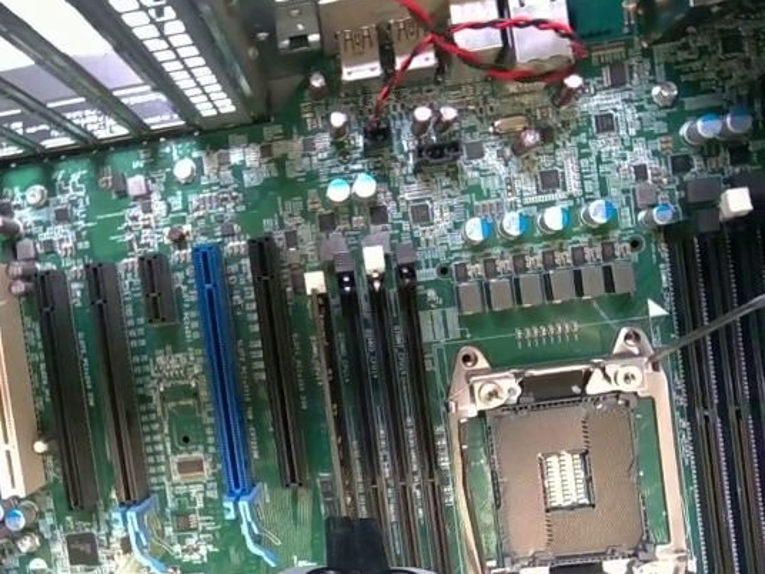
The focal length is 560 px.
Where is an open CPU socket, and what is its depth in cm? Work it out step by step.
Location: (563, 474)
Edges: (459, 497), (679, 472)
Size in the image = sqrt((679 - 459)**2 + (497 - 472)**2) = 221 px
Actual size ~ 7.7 cm
Distance = focal length * actual size / size in the image = 560 * 7.7 / 221 = 19.5 cm
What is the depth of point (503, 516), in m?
0.20
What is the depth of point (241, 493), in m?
0.20
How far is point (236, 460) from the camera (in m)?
0.20
